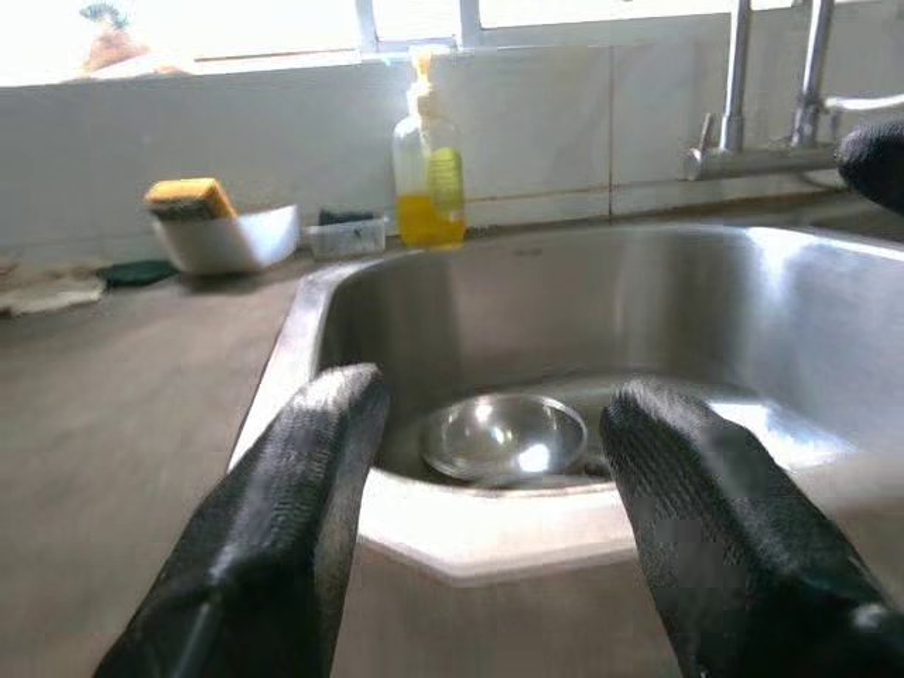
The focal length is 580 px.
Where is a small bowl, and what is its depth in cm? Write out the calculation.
Position in the image: (504, 435)
Edges: (418, 445), (588, 435)
Span in the image = √((588 − 418)² + (445 − 435)²) = 170 px
Real span ≈ 15.1 cm
Depth = focal length × real span / span in the image = 580 × 15.1 / 170 = 51.5 cm
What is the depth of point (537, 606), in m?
0.14
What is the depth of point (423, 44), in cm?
68.8
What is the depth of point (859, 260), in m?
0.48
